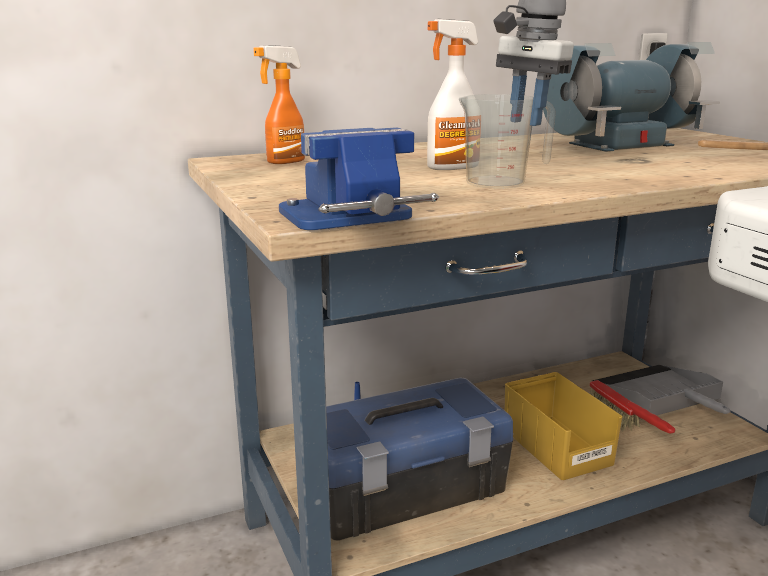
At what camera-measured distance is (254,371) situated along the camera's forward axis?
1604 mm

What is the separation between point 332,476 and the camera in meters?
1.277

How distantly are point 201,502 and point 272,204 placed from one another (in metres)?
0.983

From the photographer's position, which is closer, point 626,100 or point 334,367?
point 626,100

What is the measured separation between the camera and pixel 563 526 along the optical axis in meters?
1.454

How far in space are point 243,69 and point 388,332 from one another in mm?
736

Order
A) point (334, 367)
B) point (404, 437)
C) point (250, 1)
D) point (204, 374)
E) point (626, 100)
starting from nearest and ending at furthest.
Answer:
point (404, 437) → point (250, 1) → point (626, 100) → point (204, 374) → point (334, 367)

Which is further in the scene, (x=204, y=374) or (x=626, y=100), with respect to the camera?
(x=204, y=374)

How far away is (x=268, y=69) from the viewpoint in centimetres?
149.7

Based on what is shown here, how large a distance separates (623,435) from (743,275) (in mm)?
1057

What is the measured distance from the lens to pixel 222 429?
1.721 meters

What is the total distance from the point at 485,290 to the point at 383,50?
70.0cm

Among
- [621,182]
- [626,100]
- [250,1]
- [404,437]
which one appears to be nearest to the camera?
[621,182]

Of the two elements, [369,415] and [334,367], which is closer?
[369,415]

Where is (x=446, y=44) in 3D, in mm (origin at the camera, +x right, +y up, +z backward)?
(145, 565, -1642)

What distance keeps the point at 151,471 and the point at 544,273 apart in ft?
3.466

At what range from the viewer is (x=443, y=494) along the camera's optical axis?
140.2 centimetres

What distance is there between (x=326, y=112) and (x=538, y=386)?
2.673 feet

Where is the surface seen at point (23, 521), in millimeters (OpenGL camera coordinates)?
(-810, -525, -1591)

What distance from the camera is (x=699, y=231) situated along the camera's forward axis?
132.8 centimetres

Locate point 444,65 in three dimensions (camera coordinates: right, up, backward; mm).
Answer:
(142, 521, -1656)

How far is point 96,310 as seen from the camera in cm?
151.0

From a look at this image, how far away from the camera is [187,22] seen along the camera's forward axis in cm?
140.5
